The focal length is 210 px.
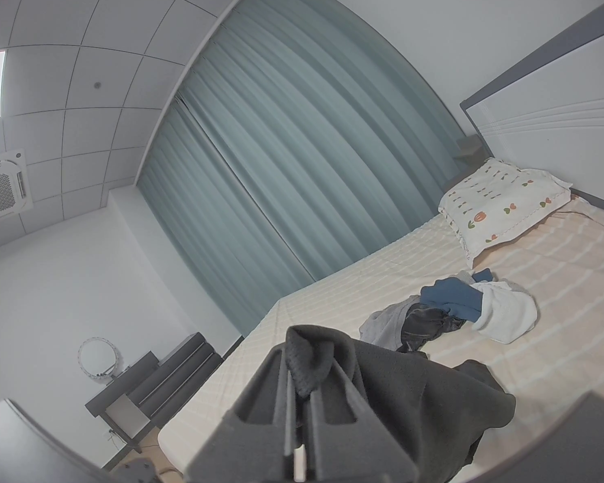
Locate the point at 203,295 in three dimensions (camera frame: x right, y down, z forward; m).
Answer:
(-1.384, 0.770, 2.729)

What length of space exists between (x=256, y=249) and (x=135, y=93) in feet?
6.85

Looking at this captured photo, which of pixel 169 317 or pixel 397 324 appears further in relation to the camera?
pixel 169 317

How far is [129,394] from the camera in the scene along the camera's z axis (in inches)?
59.19

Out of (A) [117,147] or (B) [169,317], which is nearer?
(A) [117,147]

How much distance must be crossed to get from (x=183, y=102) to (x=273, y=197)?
153.3cm

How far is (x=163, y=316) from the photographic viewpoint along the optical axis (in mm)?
2447

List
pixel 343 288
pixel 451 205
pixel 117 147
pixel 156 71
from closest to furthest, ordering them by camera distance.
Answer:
1. pixel 451 205
2. pixel 343 288
3. pixel 156 71
4. pixel 117 147

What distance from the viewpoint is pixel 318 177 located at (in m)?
1.65

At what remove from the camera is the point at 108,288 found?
207.1cm

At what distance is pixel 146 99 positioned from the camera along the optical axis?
5.283 feet

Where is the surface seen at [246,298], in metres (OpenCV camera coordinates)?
(-0.686, 0.703, 2.500)

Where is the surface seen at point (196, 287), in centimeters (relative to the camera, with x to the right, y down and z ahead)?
(-148.1, 65.6, 271.5)

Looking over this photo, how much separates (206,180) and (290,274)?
53.45 inches

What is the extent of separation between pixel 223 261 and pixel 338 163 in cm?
172.7

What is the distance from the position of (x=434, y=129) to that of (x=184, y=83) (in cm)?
245.2

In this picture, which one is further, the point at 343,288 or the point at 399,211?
the point at 399,211

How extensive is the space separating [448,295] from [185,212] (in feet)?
8.86

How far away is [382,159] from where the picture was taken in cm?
142.5

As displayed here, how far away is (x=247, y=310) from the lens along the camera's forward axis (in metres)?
2.59

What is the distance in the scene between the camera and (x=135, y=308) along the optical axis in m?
2.23

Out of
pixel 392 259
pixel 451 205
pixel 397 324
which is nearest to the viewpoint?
pixel 397 324

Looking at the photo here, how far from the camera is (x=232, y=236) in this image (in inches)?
87.25
